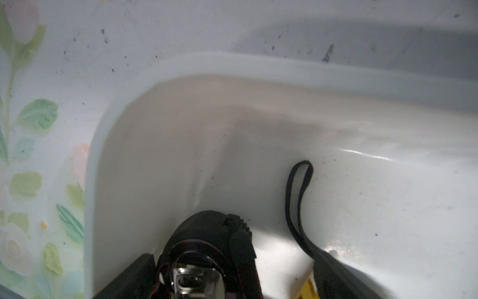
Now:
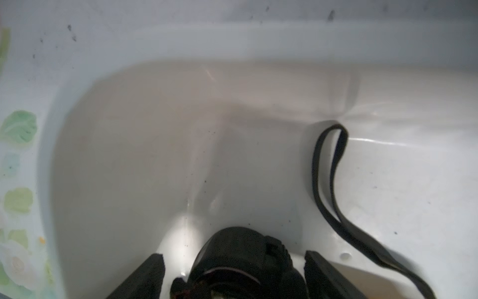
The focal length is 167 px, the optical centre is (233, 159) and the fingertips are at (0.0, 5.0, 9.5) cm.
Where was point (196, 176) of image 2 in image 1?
[204, 172]
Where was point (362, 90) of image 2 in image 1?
[350, 112]
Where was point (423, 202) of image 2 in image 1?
[400, 209]
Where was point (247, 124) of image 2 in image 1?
[254, 129]
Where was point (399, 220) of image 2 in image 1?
[379, 223]
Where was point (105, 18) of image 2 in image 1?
[138, 28]
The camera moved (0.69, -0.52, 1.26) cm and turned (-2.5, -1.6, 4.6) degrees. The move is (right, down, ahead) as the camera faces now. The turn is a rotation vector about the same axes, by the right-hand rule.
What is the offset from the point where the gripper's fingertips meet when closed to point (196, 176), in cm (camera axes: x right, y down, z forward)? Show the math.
Same point in image 1: (204, 172)
Lens distortion: small
With the camera's turn undone = (204, 172) rotated by (2.5, 1.6, -4.6) degrees = (210, 167)
Parallax in x = 210 − 196 = 14 px
Pixels from centre = 210 − 233 = -23 px
Depth = (focal length × move right − pixels from centre × move ahead) / parallax = (167 × 0.69 − (-23) × 1.26) / 14 = (115.23 − (-28.98)) / 14 = 144.21 / 14 = 10.3 cm
Right of the camera = (x − centre x) × depth / focal length = (196 − 233) × 10.3 / 167 = -2.3 cm
Down from the camera = (y − centre y) × depth / focal length = (176 − 159) × 10.3 / 167 = 1.0 cm
From the fingertips = (right, down, depth) − fingertips = (-2.3, 1.0, 10.3) − (0.0, 5.0, 9.5) = (-2.3, -4.0, 0.8) cm
Between the fingers? no
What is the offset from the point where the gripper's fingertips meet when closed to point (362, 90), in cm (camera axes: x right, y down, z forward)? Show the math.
Same point in image 1: (350, 112)
Lens distortion: small
With the camera's turn undone = (350, 112) rotated by (2.5, 1.6, -4.6) degrees = (354, 93)
Parallax in x = 354 − 362 = -8 px, too small to triangulate
Depth by eye ≈ 7.9 cm
Right of the camera ≈ 6.1 cm
Down from the camera ≈ -3.1 cm
From the fingertips = (right, down, depth) − fingertips = (6.1, -3.1, 7.9) − (0.0, 5.0, 9.5) = (6.1, -8.1, -1.6) cm
Between the fingers? no
